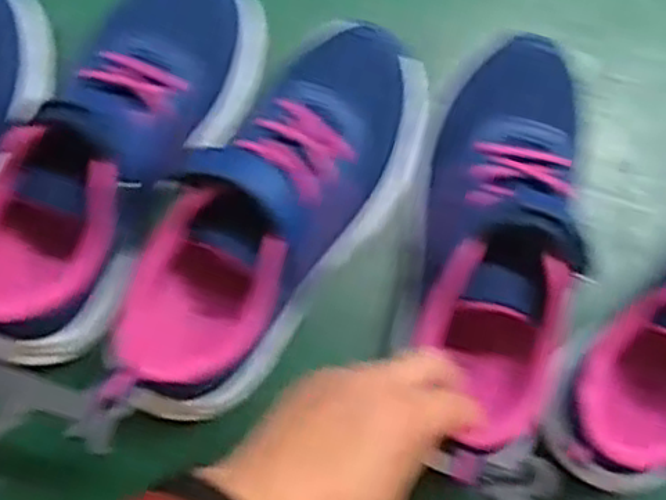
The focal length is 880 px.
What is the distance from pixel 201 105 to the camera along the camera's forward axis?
1.639 feet

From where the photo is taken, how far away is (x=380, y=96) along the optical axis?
493 millimetres

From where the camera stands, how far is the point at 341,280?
1.653 feet

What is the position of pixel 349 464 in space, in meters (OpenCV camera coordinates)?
(0.007, 0.087, 0.366)

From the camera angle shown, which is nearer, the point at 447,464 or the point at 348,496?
the point at 348,496

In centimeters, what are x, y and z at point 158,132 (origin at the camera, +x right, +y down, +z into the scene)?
(-9.2, -6.2, 46.4)

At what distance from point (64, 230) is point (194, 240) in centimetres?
7.0

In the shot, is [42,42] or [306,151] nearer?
[306,151]

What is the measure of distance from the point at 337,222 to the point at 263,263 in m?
0.070

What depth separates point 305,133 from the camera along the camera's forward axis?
1.509ft

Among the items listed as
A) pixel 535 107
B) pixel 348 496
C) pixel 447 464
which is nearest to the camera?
pixel 348 496

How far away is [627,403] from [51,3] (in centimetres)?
62.2

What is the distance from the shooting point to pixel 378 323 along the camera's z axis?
52.1 cm

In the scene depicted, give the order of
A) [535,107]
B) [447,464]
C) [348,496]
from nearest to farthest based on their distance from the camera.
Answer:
[348,496] < [447,464] < [535,107]

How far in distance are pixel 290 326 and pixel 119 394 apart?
11.1 cm

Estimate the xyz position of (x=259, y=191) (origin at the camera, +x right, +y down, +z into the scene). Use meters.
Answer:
(-0.035, -0.028, 0.423)

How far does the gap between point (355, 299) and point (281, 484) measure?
0.170 meters

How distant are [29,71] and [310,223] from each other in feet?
0.647

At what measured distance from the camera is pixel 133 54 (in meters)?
0.473

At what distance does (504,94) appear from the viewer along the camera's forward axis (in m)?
0.480

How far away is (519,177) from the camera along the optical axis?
0.453 meters

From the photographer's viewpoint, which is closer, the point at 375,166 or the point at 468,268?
the point at 468,268

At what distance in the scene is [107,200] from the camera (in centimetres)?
43.2
